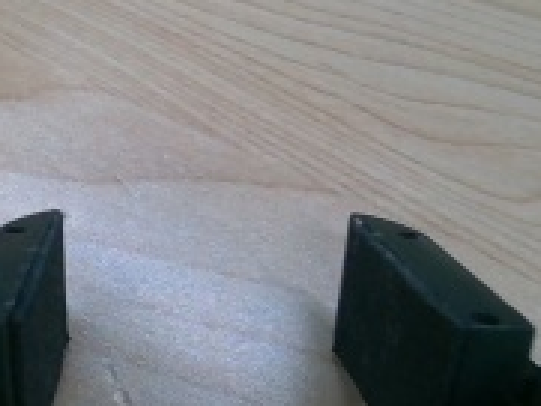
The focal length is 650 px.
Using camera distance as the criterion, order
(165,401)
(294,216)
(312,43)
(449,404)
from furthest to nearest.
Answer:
(312,43) → (294,216) → (165,401) → (449,404)

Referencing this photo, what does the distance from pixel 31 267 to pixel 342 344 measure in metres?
0.056

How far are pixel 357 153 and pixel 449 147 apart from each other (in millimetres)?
19

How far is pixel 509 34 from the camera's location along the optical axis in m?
0.161

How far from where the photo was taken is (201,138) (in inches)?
5.14

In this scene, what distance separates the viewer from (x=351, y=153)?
0.441ft

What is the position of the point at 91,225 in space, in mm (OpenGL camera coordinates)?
(-33, -4, -116)

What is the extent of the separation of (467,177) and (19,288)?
9.4 centimetres

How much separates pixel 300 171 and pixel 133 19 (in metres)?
0.054

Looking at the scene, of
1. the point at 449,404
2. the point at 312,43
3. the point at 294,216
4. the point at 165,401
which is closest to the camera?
the point at 449,404

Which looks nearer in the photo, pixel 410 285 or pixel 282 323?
pixel 410 285

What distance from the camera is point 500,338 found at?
72 mm

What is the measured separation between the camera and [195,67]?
0.141 metres

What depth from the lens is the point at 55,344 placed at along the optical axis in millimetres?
84

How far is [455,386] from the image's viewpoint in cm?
7.3

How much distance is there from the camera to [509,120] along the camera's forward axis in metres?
0.146

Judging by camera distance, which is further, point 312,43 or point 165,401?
point 312,43

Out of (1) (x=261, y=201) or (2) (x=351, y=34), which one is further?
(2) (x=351, y=34)

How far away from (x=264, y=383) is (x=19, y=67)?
8.4 centimetres

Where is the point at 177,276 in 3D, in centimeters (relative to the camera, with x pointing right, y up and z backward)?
(-1.6, -1.3, -11.3)

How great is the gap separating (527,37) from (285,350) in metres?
0.097

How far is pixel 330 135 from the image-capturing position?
0.136 meters

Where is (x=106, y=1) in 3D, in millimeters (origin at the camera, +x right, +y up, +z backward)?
(-38, 47, -148)
